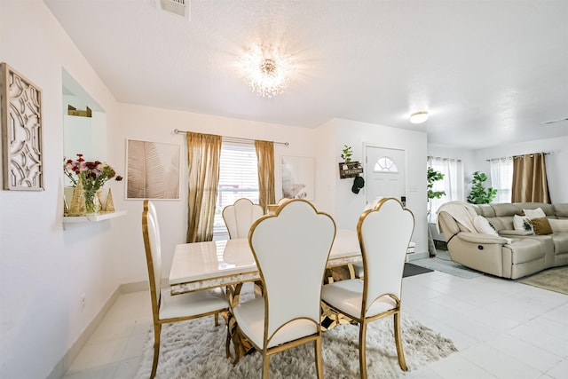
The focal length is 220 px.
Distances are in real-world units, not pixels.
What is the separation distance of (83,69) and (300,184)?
9.72 ft

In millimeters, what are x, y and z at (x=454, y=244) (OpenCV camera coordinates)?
(2887, 930, 3766)

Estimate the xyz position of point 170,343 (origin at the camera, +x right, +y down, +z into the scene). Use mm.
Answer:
(-925, 1256, 1822)

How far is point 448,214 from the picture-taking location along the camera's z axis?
3.85 meters

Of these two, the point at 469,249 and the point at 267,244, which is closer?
the point at 267,244

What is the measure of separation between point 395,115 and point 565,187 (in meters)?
4.45

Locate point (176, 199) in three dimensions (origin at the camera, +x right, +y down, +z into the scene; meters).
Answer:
(-1.51, 0.14, 3.12)

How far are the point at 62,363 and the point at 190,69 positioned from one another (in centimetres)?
246

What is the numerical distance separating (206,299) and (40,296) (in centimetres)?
92

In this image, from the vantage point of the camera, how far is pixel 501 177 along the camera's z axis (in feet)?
18.3

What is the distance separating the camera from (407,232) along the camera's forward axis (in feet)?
4.88

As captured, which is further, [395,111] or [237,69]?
[395,111]

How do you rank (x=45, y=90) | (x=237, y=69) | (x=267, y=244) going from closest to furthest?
(x=267, y=244) < (x=45, y=90) < (x=237, y=69)

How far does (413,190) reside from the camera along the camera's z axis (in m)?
4.24

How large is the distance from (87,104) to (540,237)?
6469 millimetres

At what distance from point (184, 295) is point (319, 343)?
40.1 inches

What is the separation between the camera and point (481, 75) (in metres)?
2.24

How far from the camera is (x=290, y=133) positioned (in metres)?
3.88

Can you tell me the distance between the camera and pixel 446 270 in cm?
364

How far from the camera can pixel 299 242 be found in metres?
1.11

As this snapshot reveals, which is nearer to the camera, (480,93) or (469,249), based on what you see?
(480,93)

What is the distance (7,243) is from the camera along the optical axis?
105 centimetres

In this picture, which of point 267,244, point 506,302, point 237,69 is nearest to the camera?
point 267,244
